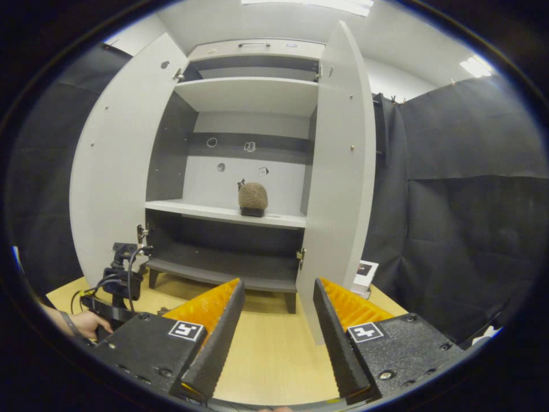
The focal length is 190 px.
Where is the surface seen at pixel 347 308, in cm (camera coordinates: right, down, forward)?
(4.4, 7.0, 8.8)

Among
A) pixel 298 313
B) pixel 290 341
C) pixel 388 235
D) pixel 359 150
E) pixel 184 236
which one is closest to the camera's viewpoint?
pixel 359 150

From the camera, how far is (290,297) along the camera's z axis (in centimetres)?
44.7

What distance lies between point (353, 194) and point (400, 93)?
5.080 feet

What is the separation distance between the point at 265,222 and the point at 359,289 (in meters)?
0.402

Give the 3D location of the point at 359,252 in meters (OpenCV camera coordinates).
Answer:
(0.096, 0.058, 0.184)

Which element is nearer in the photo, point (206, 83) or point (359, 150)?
point (359, 150)

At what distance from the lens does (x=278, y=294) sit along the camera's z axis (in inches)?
21.89

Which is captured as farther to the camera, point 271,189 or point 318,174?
point 271,189

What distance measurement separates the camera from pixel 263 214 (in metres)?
0.448

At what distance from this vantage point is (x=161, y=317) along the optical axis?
2.53 inches

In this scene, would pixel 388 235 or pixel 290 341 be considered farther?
pixel 388 235

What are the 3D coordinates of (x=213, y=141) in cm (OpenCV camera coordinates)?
(-25.3, -30.1, 68.3)

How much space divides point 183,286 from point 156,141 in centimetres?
53.7

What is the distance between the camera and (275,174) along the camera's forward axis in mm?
696

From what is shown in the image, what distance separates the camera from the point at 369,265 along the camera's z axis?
25.35 inches

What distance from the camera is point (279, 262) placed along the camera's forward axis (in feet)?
1.914

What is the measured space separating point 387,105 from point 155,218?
153.3 cm

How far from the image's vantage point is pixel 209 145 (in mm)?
685

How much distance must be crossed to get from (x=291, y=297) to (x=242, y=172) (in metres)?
0.530

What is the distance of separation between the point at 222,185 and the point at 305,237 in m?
0.436

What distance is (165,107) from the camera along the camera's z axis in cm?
42.0

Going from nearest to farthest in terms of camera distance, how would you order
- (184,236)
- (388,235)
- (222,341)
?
(222,341) < (184,236) < (388,235)
